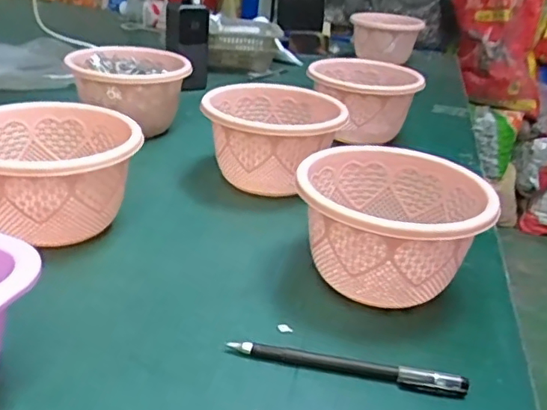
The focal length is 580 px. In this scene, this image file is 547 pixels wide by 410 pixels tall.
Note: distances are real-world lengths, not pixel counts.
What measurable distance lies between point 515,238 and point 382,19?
126.2cm

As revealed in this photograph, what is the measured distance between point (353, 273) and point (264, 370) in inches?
3.80

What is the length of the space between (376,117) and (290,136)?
23.4 cm

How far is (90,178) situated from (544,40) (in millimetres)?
2554

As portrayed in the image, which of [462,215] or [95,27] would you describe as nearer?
[462,215]

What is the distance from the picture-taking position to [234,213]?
1.823ft

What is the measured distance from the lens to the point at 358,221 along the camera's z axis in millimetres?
377

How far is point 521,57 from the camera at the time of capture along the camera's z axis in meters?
2.411

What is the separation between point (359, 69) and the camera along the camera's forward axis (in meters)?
0.824

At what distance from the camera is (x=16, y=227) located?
0.449 meters

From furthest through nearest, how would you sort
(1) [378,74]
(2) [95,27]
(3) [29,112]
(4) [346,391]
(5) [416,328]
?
(2) [95,27]
(1) [378,74]
(3) [29,112]
(5) [416,328]
(4) [346,391]

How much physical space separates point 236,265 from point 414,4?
2.358 m

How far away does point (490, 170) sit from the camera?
215.6 centimetres

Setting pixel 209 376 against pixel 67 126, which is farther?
pixel 67 126

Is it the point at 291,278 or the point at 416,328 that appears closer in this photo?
the point at 416,328

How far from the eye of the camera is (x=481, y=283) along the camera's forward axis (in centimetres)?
47.8

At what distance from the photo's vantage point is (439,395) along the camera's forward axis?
14.11 inches

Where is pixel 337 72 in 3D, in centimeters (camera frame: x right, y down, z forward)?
(9.1, -18.8, 82.1)

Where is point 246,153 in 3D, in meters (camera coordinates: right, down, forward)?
(-0.026, -0.050, 0.554)

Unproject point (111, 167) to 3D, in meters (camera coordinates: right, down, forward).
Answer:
(-0.125, -0.029, 0.446)

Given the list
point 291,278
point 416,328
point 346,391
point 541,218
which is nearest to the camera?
point 346,391

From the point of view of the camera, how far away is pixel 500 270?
493 mm

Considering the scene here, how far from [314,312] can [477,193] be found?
0.162 m
